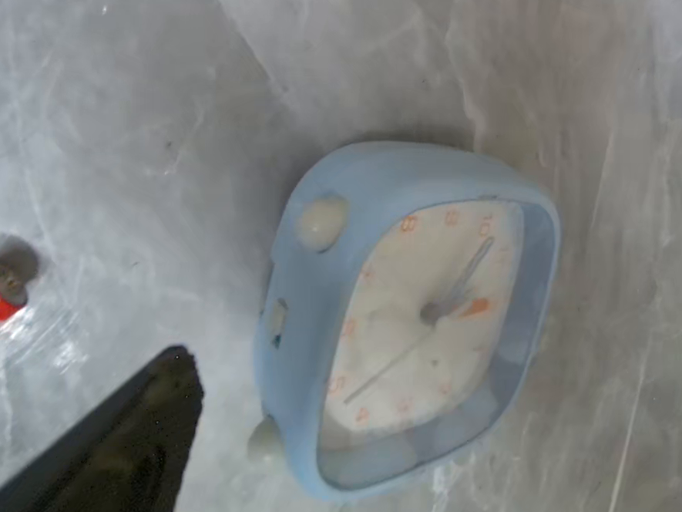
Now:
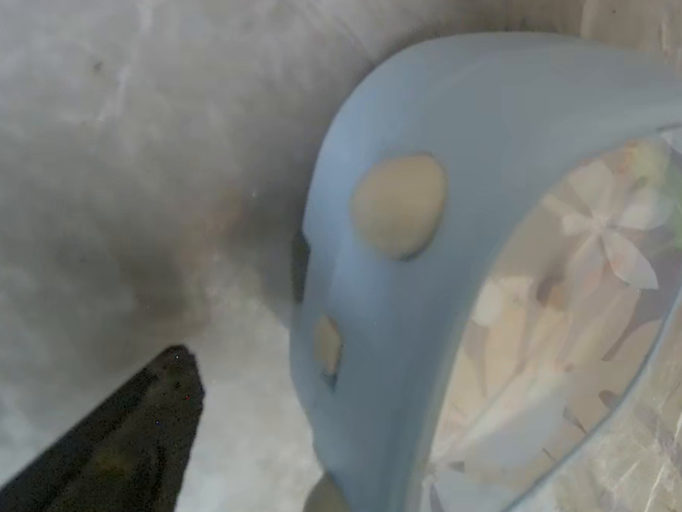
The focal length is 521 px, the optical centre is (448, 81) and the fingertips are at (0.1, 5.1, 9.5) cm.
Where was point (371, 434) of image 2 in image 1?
[296, 371]
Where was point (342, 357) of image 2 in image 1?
[286, 323]
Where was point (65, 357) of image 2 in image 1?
[111, 331]
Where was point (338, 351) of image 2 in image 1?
[283, 317]
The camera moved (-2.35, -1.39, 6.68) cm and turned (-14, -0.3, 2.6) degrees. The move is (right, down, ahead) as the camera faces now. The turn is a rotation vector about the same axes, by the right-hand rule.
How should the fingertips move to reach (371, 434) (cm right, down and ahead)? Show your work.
Match in image 1: (296, 371)
Lens distortion: small
Without the rotation = (296, 371) rotated by (14, 0.3, -2.6) degrees = (323, 227)
Disparity in y = 227 - 434 = -207 px
Pixels from centre = 227 - 81 = 146 px
Depth = (focal length * move down - pixels from centre * move ahead) / disparity = (521 * (-1.39) - 146 * 6.68) / (-207) = (-724.19 - 975.28) / (-207) = -1699.47 / (-207) = 8.2 cm
Right of the camera ~ -1.2 cm
Down from the camera ~ 5.2 cm
From the fingertips = (right, down, depth) - fingertips = (-1.2, 5.2, 8.2) - (0.1, 5.1, 9.5) = (-1.3, 0.1, -1.3) cm
Between the fingers? yes
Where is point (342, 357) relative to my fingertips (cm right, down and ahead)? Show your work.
Match in image 1: (286, 323)
Lens distortion: small
Without the rotation = (286, 323) rotated by (14, 0.3, -2.6) degrees = (309, 188)
Disparity in y = 188 - 357 = -169 px
Pixels from centre = 188 - 81 = 107 px
Depth = (focal length * move down - pixels from centre * move ahead) / disparity = (521 * (-1.39) - 107 * 6.68) / (-169) = (-724.19 - 714.76) / (-169) = -1438.95 / (-169) = 8.5 cm
Right of the camera ~ -1.7 cm
Down from the camera ~ 4.2 cm
From the fingertips = (right, down, depth) - fingertips = (-1.7, 4.2, 8.5) - (0.1, 5.1, 9.5) = (-1.8, -0.9, -1.0) cm
Between the fingers? maybe
